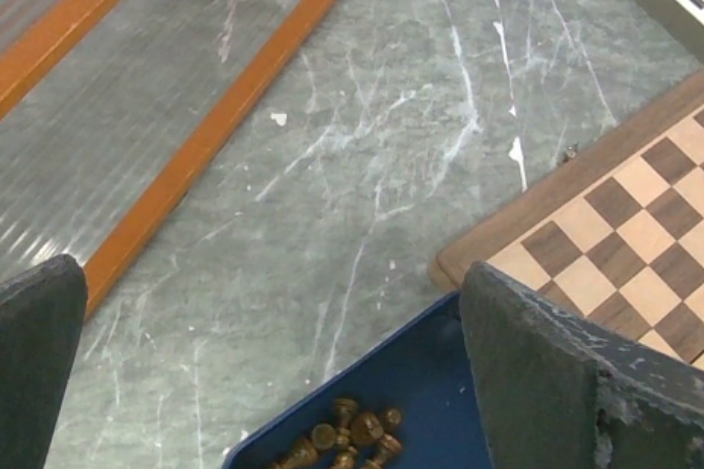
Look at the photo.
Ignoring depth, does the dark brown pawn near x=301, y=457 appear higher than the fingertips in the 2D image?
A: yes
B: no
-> B: no
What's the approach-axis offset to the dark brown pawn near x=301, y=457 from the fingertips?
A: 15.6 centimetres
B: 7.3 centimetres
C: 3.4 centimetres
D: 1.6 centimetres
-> C: 3.4 centimetres
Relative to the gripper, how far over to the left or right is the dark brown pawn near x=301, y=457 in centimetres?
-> 0.8 centimetres right
